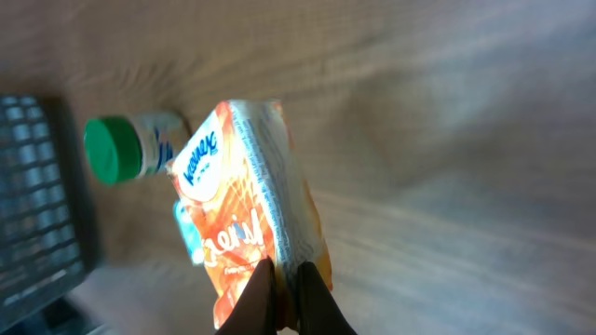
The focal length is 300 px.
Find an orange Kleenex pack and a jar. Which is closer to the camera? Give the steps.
Orange Kleenex pack: pixel (240, 186), depth ~ 9.1 cm
Jar: pixel (133, 143), depth ~ 28.3 cm
Compare the depths: 9.1 < 28.3
Answer: orange Kleenex pack
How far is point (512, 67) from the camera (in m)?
0.17
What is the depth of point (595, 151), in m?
0.15
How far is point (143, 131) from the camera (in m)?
0.29
